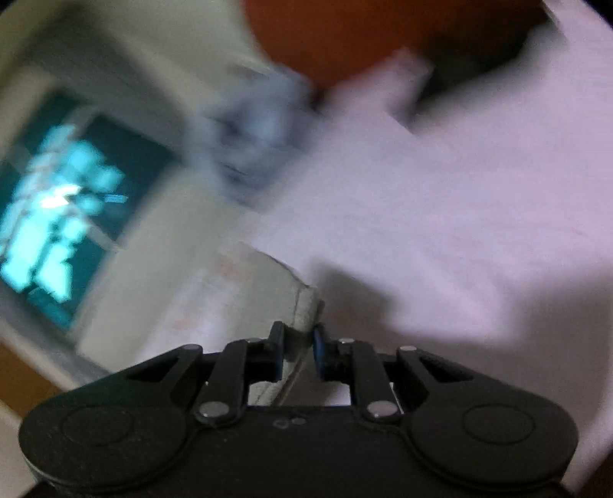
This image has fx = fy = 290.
Q: Estimate how far from the lens point <208, 269> is.
A: Approx. 1028 mm.
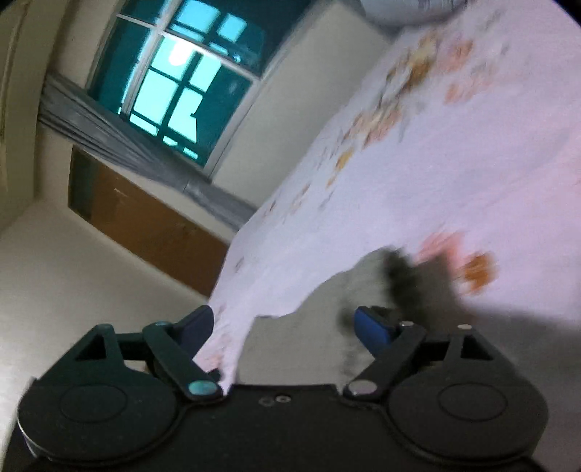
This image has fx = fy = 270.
Q: Estimate how far from the lens point <57, 173> is.
A: Approx. 2029 mm.
